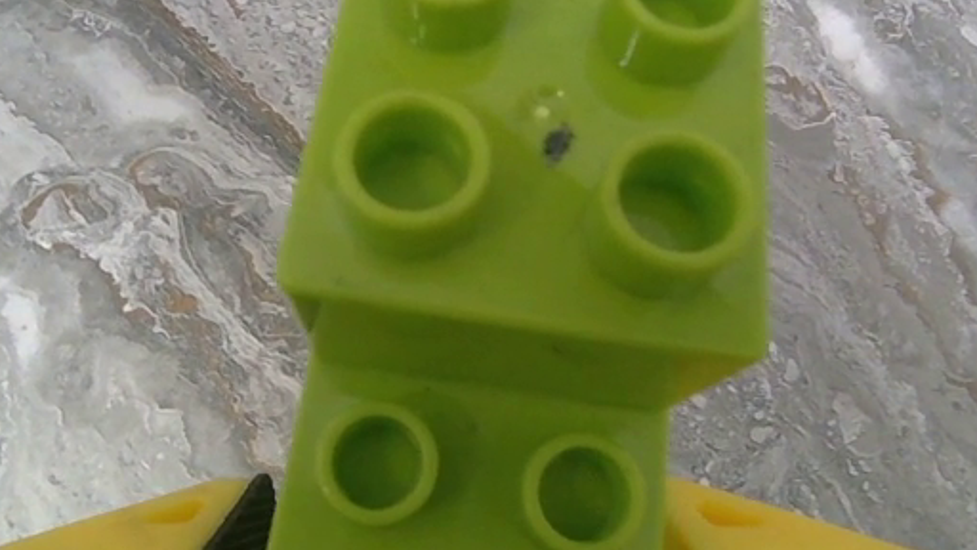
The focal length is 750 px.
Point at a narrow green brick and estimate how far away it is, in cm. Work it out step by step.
Position in the image: (464, 543)
Edge pixels: (276, 525), (661, 540)
Size in pixels = sqrt((661 - 276)**2 + (540 - 525)**2) = 385 px
Physical size ~ 3.5 cm
Distance from the camera = focal length * physical size / size in pixels = 750 * 3.5 / 385 = 6.8 cm
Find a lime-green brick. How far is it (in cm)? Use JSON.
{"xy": [529, 212], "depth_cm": 6.0}
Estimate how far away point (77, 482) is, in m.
0.16
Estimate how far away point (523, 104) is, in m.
0.06
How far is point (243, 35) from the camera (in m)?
0.20
